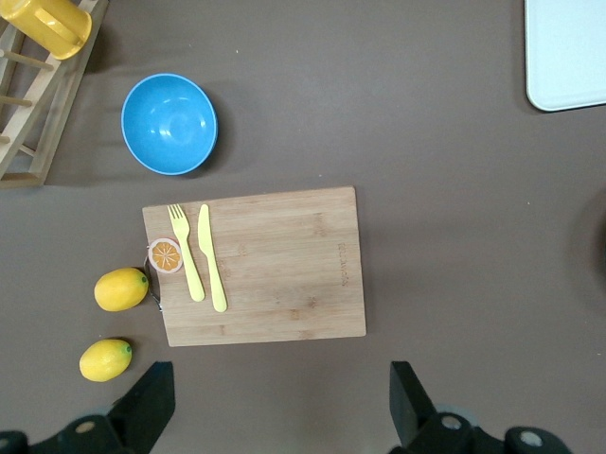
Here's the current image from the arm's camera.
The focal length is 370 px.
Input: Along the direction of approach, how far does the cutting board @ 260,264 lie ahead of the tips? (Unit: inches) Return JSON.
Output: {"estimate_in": 16.2}
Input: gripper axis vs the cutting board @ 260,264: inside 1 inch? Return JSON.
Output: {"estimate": false}
